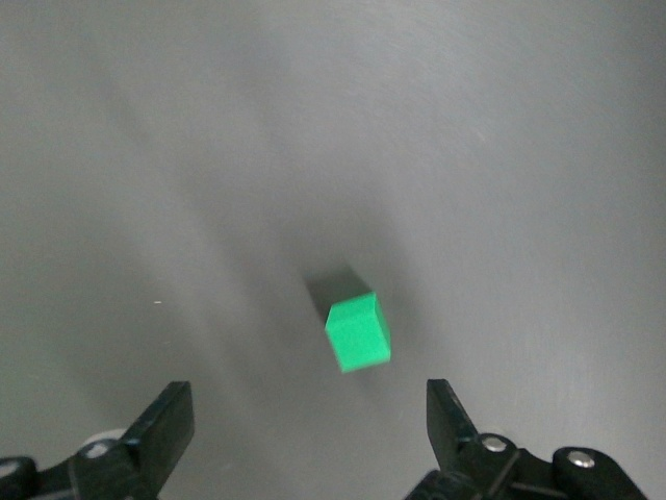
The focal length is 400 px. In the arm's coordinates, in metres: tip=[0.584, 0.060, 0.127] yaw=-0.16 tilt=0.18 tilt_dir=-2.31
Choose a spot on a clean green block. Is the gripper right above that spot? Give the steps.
Clean green block: at (357, 328)
Where the gripper would land: (340, 295)
Error right in the picture ≈ 0.014 m
Error up in the picture ≈ -0.010 m
Picture right, in the arm's axes = (cos(yaw), sin(yaw)) = (cos(-0.16), sin(-0.16)) = (0.987, -0.159)
Picture up, in the arm's axes = (-sin(yaw), cos(yaw)) = (0.159, 0.987)
Move = error right × picture right + error up × picture up = 0.014 × (0.987, -0.159) + (-0.010) × (0.159, 0.987) = (0.012, -0.012) m
New position = tip + move = (0.584, 0.060) + (0.012, -0.012) = (0.596, 0.048) m
Length of the move = √(0.012² + (-0.012)²) = 0.017 m
Lined up (within 0.02 m)? 0.017 < 0.02, so yes
